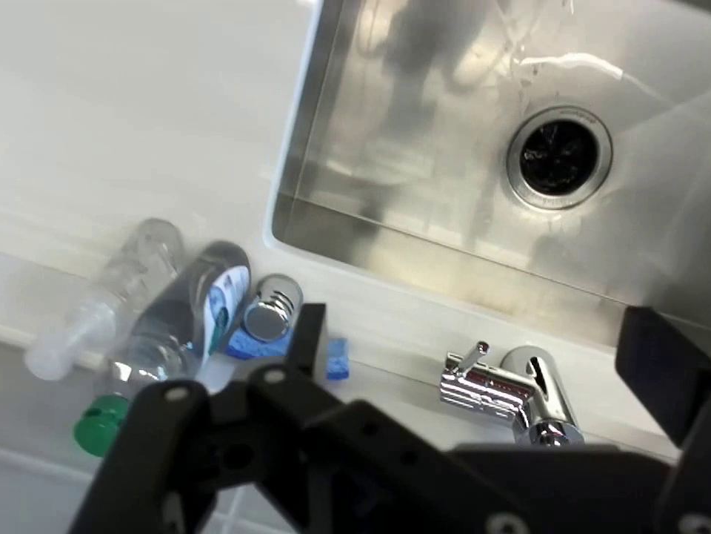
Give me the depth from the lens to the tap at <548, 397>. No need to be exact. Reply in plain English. From where the picture was taken, the tap at <548, 397> is about 0.46 m away.
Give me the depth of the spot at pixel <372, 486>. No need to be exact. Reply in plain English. From where the picture was taken, the spot at pixel <372, 486> is about 0.08 m away.
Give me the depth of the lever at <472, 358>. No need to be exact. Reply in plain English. From where the picture was taken, the lever at <472, 358> is about 0.47 m away.
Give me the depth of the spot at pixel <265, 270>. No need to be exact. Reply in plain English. From where the picture was taken, the spot at pixel <265, 270> is about 0.52 m away.
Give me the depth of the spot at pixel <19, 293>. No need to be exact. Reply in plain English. From where the picture was taken, the spot at pixel <19, 293> is about 0.52 m away.
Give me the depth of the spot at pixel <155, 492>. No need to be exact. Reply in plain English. From where the picture was taken, the spot at pixel <155, 492> is about 0.08 m away.
